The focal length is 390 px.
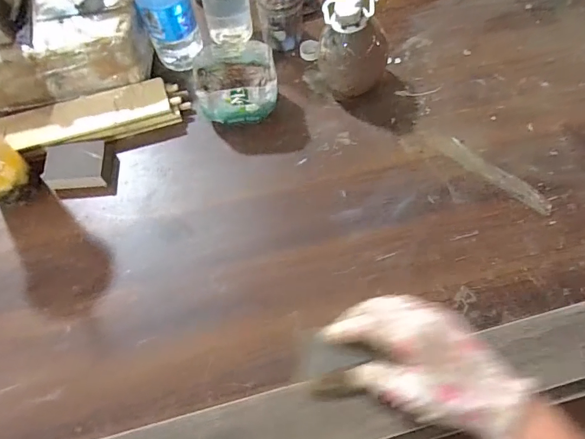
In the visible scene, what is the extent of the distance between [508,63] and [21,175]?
2.154 ft

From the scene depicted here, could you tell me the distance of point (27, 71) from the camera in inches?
17.86

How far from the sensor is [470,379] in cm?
27.0

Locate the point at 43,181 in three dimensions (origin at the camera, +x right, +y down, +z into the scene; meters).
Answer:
(-0.308, -0.047, 0.484)

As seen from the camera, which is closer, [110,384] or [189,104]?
[110,384]

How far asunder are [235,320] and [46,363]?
202mm

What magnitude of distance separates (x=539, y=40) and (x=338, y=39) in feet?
1.10

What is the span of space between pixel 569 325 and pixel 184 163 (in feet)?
1.49

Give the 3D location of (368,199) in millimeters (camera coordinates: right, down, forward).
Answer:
(92, -24, 479)

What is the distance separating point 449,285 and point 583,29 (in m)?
0.47

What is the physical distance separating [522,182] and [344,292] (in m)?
0.28

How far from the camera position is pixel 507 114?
1.753 feet

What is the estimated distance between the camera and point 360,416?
34.2cm

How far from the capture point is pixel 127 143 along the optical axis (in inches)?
20.10

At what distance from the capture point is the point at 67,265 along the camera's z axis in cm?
44.7

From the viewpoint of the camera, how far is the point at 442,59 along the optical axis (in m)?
0.57

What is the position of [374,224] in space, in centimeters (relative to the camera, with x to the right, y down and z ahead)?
(9.7, 0.6, 46.4)

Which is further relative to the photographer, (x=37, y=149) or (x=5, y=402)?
(x=37, y=149)

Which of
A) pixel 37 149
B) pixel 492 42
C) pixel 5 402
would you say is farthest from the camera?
pixel 492 42

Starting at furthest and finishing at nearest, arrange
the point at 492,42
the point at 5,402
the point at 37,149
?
the point at 492,42, the point at 37,149, the point at 5,402

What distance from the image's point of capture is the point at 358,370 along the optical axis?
321 mm

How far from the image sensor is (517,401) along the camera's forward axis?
0.26 m
